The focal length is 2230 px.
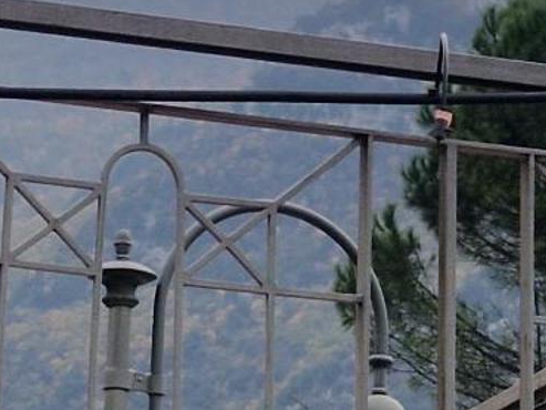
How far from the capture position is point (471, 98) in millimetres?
4014

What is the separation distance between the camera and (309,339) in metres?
36.7

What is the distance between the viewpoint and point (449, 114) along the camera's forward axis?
419 cm

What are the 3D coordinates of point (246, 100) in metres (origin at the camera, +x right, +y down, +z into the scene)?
(-0.05, -0.19, 3.99)

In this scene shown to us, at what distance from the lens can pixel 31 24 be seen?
388cm

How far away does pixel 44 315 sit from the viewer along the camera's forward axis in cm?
3735

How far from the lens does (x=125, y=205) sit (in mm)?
42449

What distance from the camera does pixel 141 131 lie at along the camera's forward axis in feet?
13.5

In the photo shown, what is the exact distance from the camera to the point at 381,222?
17.6 m

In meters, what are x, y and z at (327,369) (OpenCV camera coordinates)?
(0.85, 2.59, 35.29)

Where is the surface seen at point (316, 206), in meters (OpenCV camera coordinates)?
(0.77, 0.03, 40.37)

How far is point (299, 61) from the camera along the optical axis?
4.04 metres
